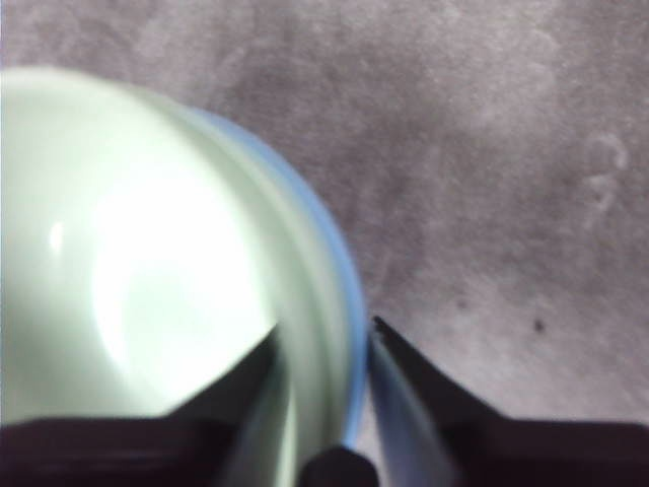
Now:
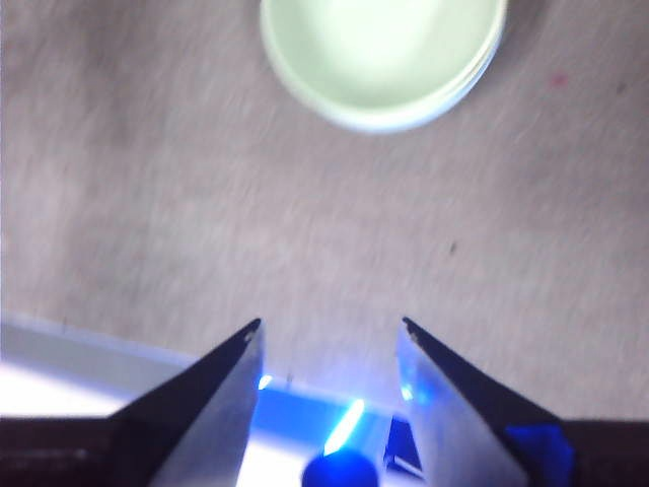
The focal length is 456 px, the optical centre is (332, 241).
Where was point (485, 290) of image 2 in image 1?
out of view
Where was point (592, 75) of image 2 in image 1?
out of view
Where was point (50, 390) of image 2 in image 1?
out of view
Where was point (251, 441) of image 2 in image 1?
on the gripper
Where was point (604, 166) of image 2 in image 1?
out of view
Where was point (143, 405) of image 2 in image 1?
on the gripper
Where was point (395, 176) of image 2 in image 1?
out of view
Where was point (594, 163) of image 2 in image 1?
out of view
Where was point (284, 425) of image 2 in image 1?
on the gripper
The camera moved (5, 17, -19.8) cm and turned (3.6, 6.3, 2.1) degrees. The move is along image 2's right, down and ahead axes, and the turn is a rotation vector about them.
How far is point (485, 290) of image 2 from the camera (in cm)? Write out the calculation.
Same point in image 1: out of view, so can't triangulate
Depth by eye: about 31.9 cm
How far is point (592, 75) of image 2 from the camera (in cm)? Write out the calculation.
Same point in image 1: out of view, so can't triangulate
Depth by eye: about 30.2 cm
